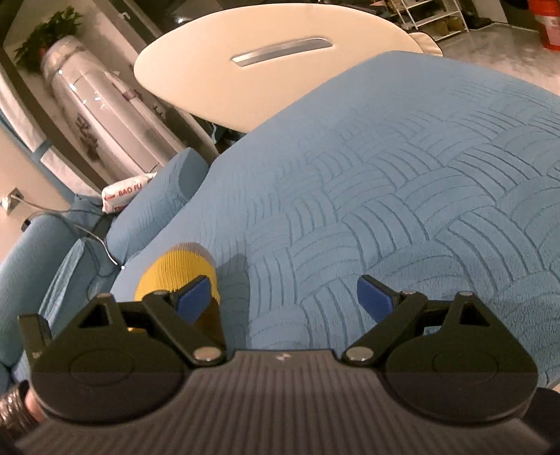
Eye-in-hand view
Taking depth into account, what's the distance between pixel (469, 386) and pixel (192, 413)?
About 2.3 inches apart.
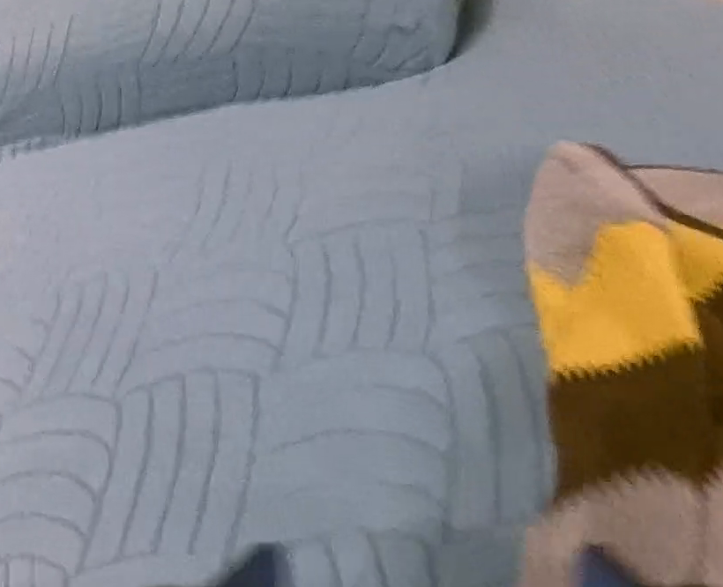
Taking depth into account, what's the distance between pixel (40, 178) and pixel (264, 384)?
About 12.6 inches apart.
